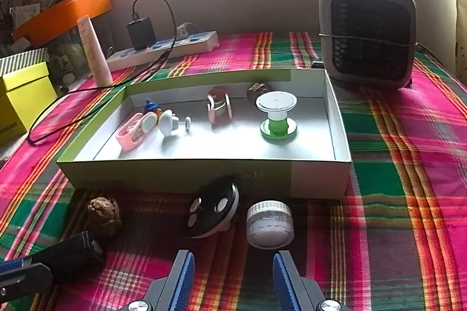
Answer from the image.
**Question:** Quick check: the small white-lidded jar wider than 50 millimeters?
**Answer:** No.

**Question:** Find the depth of the grey heater located at [367, 19]. A rough figure will do. Reply in plain English.
**Answer:** It's roughly 206 millimeters from the lens.

**Question:** dist the grey heater located at [367, 19] to the small white-lidded jar located at [269, 219]? A rough figure will do. Reply in plain English.
**Answer:** It's about 247 millimeters.

